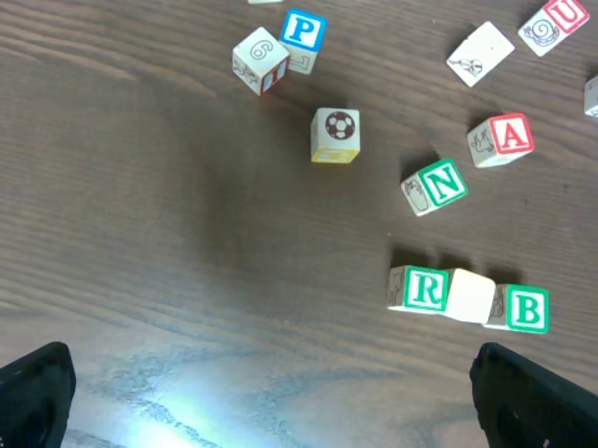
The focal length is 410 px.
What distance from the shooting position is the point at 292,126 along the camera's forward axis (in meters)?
0.312

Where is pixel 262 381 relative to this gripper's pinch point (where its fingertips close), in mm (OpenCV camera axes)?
(-17, 74, 180)

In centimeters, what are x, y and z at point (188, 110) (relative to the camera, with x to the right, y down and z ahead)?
(-8.4, -8.7, 30.2)

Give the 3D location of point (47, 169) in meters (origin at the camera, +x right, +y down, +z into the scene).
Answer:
(-0.181, -0.039, 0.278)

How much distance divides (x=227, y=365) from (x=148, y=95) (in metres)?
0.207

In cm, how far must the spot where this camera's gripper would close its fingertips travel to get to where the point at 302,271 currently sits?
19.9

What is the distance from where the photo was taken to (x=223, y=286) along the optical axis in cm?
28.2

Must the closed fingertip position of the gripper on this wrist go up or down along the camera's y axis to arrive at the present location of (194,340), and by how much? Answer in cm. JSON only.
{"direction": "down", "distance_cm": 4.6}

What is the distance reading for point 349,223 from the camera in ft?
1.001

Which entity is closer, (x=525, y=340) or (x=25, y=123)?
(x=25, y=123)

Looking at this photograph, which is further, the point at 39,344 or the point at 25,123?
the point at 25,123

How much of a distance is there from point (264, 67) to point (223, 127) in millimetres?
53

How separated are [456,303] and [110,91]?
0.291 meters

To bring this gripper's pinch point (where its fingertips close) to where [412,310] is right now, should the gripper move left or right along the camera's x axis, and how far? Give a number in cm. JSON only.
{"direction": "right", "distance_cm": 8.5}

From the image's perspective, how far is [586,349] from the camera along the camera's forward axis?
317 millimetres

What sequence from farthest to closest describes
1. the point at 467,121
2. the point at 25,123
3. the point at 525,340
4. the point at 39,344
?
1. the point at 467,121
2. the point at 525,340
3. the point at 25,123
4. the point at 39,344

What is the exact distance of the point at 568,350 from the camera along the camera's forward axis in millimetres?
314

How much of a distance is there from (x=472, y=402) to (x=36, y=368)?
0.296 meters

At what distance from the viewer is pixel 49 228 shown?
10.66 inches

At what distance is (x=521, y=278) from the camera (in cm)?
31.9

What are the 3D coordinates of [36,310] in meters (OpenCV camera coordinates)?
(-0.178, 0.059, 0.260)

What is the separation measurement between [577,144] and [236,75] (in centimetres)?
28.5

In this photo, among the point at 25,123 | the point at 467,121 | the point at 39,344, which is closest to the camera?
the point at 39,344

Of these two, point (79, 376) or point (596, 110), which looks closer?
point (79, 376)

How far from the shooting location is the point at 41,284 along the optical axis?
263mm

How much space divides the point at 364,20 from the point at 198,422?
0.334m

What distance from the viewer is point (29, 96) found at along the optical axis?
0.936 feet
